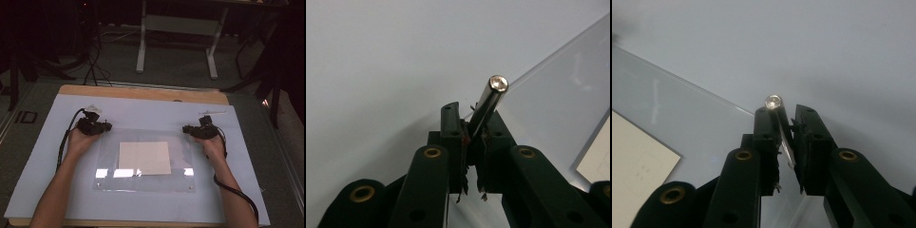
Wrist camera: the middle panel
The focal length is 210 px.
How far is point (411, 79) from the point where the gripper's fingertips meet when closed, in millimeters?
54

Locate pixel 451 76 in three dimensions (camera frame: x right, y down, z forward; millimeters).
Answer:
(-5, -27, 148)

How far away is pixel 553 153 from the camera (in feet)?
0.44

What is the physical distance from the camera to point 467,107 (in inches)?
5.37

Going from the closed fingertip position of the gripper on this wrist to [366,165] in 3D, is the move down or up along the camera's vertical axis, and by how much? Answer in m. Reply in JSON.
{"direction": "down", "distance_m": 0.020}

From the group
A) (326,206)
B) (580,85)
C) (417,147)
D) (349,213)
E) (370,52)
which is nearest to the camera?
(349,213)

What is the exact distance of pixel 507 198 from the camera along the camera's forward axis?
76mm

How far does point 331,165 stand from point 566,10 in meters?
0.26

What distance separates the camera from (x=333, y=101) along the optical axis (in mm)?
119

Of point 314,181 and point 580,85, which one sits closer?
point 314,181

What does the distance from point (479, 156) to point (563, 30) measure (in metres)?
0.18

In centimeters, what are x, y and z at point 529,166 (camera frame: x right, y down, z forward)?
(2.3, 1.7, 6.7)

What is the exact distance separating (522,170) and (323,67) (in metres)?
0.13

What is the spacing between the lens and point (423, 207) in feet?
0.17

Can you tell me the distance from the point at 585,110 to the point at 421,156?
0.14m

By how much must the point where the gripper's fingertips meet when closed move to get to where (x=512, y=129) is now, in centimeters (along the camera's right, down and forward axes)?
(3.2, 0.3, 2.3)

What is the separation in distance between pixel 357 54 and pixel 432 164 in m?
0.11

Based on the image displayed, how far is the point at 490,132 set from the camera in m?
0.08

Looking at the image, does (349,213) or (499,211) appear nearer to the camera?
(349,213)

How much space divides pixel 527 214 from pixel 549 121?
0.320 ft

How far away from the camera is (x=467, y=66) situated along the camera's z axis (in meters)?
0.15

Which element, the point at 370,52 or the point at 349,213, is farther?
the point at 370,52

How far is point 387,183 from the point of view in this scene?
4.09 inches

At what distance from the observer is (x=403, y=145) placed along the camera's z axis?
0.12 m

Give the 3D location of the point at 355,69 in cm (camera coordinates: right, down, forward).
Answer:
(-6.8, -3.0, 13.3)

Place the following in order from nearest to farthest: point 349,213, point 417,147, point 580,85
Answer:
1. point 349,213
2. point 417,147
3. point 580,85

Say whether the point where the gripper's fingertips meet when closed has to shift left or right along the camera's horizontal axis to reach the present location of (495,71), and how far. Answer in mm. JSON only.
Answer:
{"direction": "right", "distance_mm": 25}
